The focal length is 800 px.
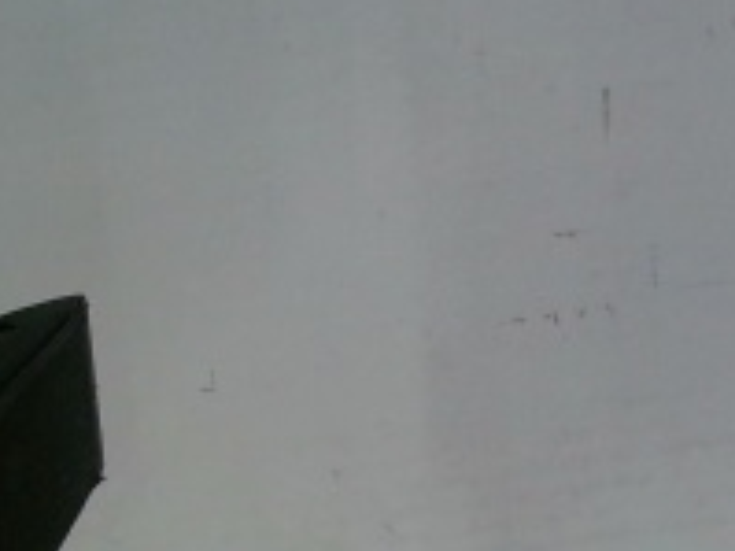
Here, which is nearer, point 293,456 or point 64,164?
point 64,164

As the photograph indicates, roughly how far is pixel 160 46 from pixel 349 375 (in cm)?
11.9

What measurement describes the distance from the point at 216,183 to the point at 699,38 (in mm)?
151

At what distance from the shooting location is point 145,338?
0.263 meters

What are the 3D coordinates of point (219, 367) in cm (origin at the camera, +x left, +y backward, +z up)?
(4.9, -26.5, -3.1)

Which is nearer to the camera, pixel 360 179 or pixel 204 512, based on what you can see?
pixel 360 179

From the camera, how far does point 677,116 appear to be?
0.244 m

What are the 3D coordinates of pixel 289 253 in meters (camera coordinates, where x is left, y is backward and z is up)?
(0.025, -0.255, 0.007)

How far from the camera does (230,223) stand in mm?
253

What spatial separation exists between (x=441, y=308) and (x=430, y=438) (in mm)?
45

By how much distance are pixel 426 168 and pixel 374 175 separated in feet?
0.053

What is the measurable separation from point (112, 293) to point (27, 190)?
0.137ft

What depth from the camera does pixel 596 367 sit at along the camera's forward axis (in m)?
0.263

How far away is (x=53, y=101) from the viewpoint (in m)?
0.245

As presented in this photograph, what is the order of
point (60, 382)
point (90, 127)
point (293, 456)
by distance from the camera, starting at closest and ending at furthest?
point (60, 382)
point (90, 127)
point (293, 456)

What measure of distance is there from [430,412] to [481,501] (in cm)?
3.7

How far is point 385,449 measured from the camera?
10.67 inches

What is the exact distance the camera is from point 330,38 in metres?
0.239

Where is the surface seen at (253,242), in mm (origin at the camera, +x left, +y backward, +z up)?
(36, -254, 10)

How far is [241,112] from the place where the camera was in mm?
245

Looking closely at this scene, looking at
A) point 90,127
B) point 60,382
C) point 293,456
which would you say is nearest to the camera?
point 60,382

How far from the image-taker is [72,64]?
0.794ft

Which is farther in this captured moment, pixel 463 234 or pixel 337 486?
pixel 337 486
